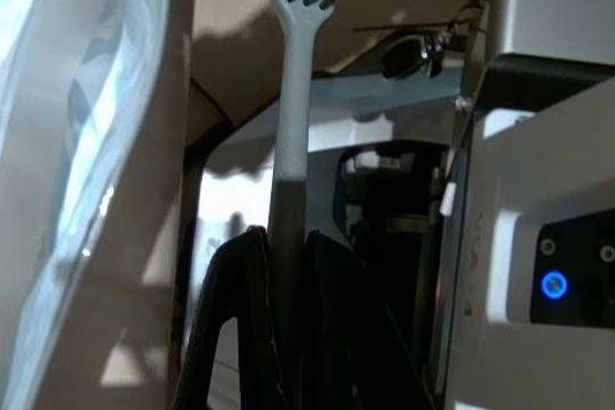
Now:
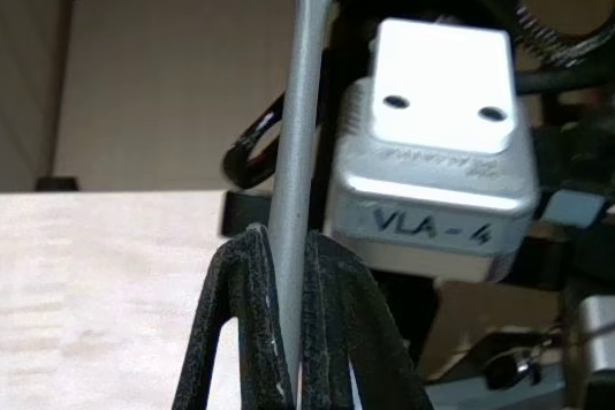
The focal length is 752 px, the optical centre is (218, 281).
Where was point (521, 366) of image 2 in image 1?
[423, 54]
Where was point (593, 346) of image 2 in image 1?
[503, 28]
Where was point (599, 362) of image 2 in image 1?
[505, 45]
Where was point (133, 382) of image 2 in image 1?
out of view
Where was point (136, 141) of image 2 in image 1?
out of view
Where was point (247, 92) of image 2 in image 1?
out of view
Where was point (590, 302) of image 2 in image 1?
out of view
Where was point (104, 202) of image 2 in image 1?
out of view
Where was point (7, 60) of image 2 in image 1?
out of view
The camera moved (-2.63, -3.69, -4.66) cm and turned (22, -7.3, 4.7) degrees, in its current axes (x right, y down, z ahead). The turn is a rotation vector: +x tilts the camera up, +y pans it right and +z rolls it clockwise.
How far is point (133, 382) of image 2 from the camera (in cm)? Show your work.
Match in image 1: out of view, so can't triangulate
Depth ≈ 36.6 cm
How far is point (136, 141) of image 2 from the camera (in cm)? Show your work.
Match in image 1: out of view, so can't triangulate
Depth ≈ 126.8 cm
